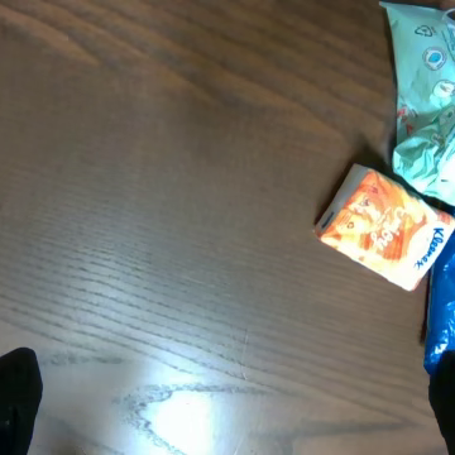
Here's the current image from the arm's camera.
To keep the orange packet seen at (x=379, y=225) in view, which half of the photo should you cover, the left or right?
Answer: left
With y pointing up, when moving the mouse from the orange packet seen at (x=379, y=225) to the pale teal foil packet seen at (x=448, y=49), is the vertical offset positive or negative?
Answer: positive
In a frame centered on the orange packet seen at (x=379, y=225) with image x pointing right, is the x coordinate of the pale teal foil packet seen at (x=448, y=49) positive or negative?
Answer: positive
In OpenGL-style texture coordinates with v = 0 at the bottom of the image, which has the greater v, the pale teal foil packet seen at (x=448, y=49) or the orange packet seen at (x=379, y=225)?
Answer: the pale teal foil packet
